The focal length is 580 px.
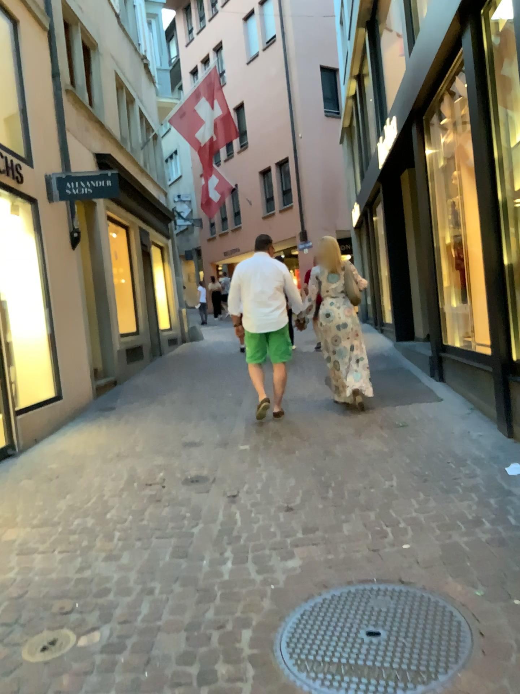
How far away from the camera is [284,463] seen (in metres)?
4.24

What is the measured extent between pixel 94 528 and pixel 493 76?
401 cm

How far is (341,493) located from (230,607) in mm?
1263

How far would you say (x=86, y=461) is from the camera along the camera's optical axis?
15.4 feet

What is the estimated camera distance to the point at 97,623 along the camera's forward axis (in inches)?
94.6

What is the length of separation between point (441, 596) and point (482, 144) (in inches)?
123

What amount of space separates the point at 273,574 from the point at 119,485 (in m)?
1.76

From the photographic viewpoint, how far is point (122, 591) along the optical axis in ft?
8.67

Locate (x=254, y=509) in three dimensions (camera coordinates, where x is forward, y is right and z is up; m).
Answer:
(3.43, -0.02, -1.01)

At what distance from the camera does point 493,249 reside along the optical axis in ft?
13.3

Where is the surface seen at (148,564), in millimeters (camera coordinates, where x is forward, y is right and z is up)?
(2877, -544, -1110)

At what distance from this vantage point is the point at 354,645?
2.08m

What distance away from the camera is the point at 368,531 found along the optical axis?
9.66 ft

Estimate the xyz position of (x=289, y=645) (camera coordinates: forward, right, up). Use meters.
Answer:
(2.10, 0.11, -1.11)

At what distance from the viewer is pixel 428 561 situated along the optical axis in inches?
101

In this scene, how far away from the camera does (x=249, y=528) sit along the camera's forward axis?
3.17 meters
